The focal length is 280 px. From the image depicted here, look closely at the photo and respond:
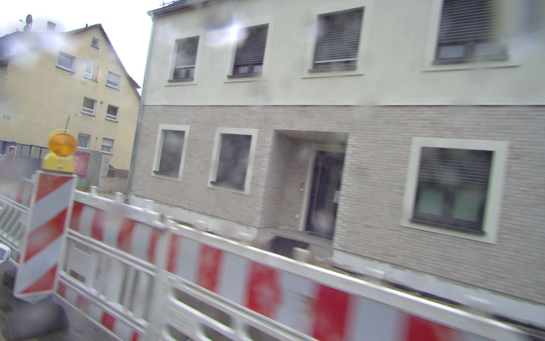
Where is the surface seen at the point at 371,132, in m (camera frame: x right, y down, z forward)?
(2.00, -0.89, 5.75)

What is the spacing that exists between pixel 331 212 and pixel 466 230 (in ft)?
10.1

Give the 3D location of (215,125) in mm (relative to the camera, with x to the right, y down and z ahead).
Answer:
(-1636, -1416, 7885)

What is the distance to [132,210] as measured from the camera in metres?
9.01

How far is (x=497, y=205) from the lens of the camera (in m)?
4.63

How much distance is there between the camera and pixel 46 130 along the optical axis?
2094 centimetres

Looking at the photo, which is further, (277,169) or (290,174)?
(290,174)

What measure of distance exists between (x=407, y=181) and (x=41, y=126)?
25179 millimetres

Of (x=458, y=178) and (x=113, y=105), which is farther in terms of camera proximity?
(x=113, y=105)

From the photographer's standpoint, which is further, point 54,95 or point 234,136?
point 54,95

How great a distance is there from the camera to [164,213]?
8.67 metres

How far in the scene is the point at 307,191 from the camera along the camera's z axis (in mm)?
7485

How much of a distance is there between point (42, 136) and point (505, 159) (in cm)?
2595

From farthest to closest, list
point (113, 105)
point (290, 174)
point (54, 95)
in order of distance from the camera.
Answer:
point (113, 105), point (54, 95), point (290, 174)

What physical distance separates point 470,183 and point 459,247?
3.60 feet

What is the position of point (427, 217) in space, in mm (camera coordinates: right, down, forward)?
(2895, 715, 5283)

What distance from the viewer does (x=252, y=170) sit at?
7.11m

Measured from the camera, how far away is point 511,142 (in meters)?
4.59

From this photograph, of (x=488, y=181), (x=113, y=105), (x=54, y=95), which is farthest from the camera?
(x=113, y=105)

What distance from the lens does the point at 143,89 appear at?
373 inches

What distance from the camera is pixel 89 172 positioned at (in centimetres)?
1184

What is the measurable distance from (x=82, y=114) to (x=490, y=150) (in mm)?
26817

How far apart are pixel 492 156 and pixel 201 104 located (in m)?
7.03
